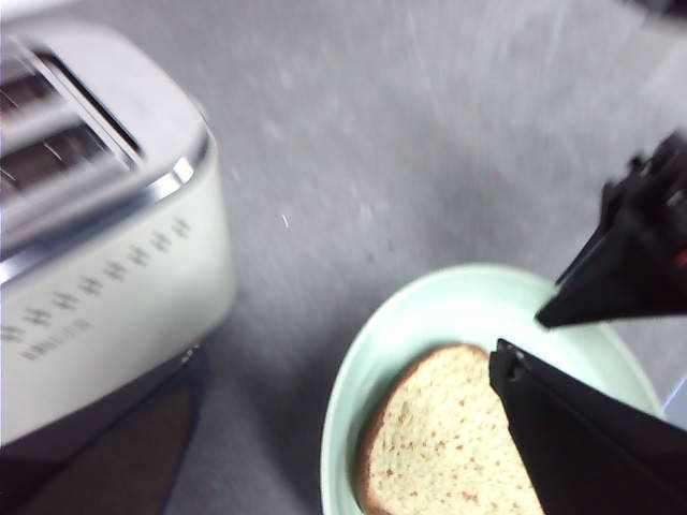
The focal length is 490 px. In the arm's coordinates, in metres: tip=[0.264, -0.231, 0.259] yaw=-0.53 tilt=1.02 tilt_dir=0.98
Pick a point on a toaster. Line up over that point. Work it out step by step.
Toaster: at (108, 291)
Where the gripper would land: below the picture
Error right in the picture: about -0.118 m
Error up in the picture: about 0.084 m
Picture right, in the arm's axes = (cos(yaw), sin(yaw)) = (cos(-0.53), sin(-0.53)) = (0.863, -0.506)
Picture up, in the arm's axes = (-sin(yaw), cos(yaw)) = (0.506, 0.863)
Move = error right * picture right + error up * picture up = -0.118 * (0.863, -0.506) + 0.084 * (0.506, 0.863) = (-0.059, 0.132) m
Goal = tip + move = (0.264, -0.231) + (-0.059, 0.132) = (0.205, -0.099) m
Length of the move = sqrt((-0.059)^2 + 0.132^2) = 0.145 m
Lined up to begin with (within 0.02 m)? 0.145 >= 0.02, so no
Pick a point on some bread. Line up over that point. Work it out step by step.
Bread: at (451, 452)
Where the gripper would land: below the picture
Error right in the picture: about 0.063 m
Error up in the picture: about 0.016 m
Picture right, in the arm's axes = (cos(yaw), sin(yaw)) = (cos(-0.53), sin(-0.53)) = (0.863, -0.506)
Picture up, in the arm's axes = (-sin(yaw), cos(yaw)) = (0.506, 0.863)
Move = error right * picture right + error up * picture up = 0.063 * (0.863, -0.506) + 0.016 * (0.506, 0.863) = (0.062, -0.018) m
Goal = tip + move = (0.264, -0.231) + (0.062, -0.018) = (0.326, -0.249) m
Length of the move = sqrt(0.062^2 + (-0.018)^2) = 0.065 m
Lined up to begin with (within 0.02 m)? 0.065 >= 0.02, so no
